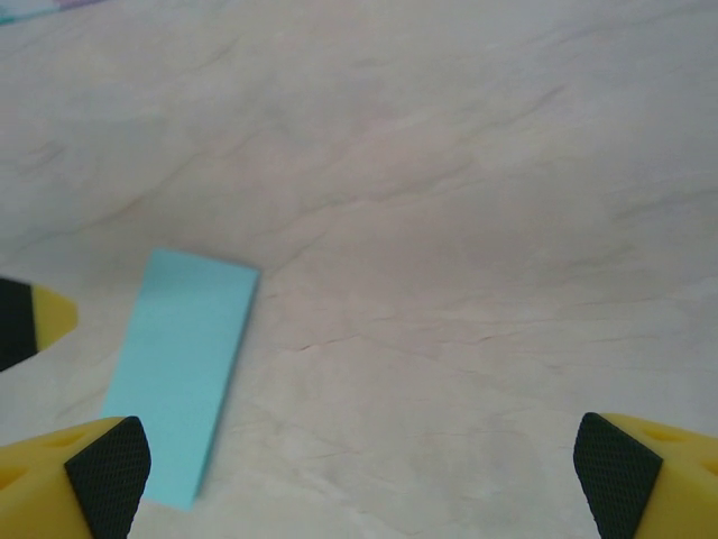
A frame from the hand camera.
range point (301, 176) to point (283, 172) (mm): 20
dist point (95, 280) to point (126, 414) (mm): 148
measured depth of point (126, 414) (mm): 368
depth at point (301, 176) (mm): 411
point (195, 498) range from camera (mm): 339
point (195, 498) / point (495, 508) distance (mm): 223
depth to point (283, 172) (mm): 419
